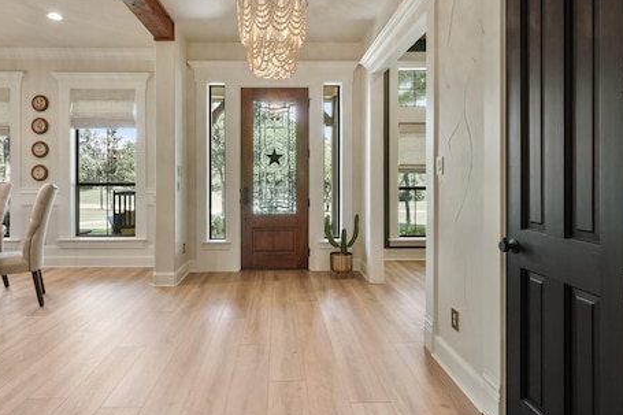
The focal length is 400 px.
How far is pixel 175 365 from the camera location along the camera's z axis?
2.47m

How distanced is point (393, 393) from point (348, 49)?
391 centimetres

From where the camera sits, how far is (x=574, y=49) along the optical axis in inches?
55.3

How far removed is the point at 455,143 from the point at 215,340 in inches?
79.8

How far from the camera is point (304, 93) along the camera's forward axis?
15.8 feet

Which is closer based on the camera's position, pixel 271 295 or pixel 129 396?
pixel 129 396

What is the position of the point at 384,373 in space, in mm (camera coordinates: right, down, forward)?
(409, 942, 2446)

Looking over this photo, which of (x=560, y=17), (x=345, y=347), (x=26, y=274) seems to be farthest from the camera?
(x=26, y=274)

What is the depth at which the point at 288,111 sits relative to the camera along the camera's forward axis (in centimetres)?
485

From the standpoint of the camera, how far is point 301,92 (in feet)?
15.8

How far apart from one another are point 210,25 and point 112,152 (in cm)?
218

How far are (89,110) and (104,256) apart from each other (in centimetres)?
189

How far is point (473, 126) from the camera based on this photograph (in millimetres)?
2140

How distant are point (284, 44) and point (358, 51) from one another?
7.49 feet

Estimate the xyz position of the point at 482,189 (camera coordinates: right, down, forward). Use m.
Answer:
(0.85, -0.10, 2.08)

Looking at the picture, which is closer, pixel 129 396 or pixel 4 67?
pixel 129 396

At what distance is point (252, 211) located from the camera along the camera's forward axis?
194 inches

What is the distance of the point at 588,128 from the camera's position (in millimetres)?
1358

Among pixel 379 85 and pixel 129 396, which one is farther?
pixel 379 85

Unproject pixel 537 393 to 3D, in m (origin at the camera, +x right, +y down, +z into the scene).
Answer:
(0.88, 0.72, 1.71)

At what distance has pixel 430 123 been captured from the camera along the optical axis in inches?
105

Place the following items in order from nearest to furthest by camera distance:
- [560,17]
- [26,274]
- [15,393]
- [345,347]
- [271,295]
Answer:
1. [560,17]
2. [15,393]
3. [345,347]
4. [271,295]
5. [26,274]

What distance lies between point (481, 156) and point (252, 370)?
173cm
